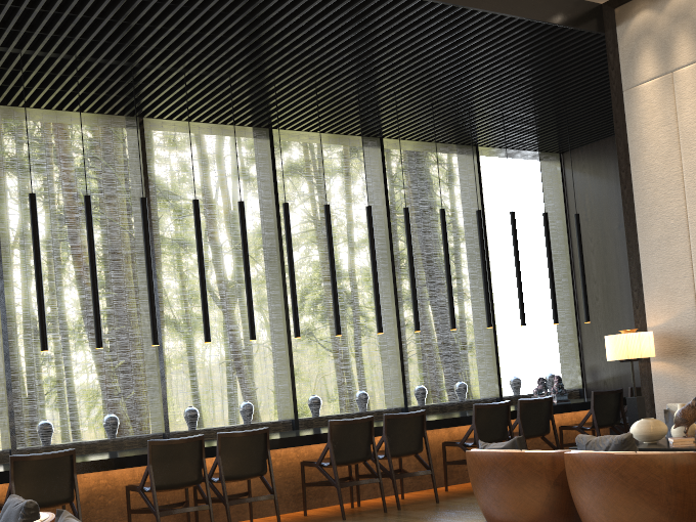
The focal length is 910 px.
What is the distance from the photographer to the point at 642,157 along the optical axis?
7931 mm

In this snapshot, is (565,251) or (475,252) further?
(565,251)

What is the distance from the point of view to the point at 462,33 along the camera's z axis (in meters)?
7.93

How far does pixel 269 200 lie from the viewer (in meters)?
9.89

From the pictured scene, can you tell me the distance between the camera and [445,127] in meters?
10.7

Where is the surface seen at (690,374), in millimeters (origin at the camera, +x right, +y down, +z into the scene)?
(2757, 923, 7486)

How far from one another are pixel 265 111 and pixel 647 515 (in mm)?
5821

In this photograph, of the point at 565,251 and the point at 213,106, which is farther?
the point at 565,251

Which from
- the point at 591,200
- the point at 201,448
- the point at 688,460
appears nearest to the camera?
the point at 688,460

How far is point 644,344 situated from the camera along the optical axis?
24.5 feet

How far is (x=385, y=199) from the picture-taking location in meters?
10.7

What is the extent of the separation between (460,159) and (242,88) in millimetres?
4039

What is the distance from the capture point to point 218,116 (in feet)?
30.6

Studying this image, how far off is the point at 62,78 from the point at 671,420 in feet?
18.8

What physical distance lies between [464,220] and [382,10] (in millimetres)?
4571

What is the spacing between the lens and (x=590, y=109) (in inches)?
419

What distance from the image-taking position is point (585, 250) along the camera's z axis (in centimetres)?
1221

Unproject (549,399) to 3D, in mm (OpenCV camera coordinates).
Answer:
(1950, 1352, 8876)

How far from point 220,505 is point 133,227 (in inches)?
116

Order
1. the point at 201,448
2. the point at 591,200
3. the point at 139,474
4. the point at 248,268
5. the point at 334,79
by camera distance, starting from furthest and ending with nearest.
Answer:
the point at 591,200
the point at 334,79
the point at 248,268
the point at 139,474
the point at 201,448

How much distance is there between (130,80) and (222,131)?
1756 mm

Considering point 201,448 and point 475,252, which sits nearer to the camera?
point 201,448

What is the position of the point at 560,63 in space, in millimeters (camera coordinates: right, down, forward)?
(1981, -1829, 8955)
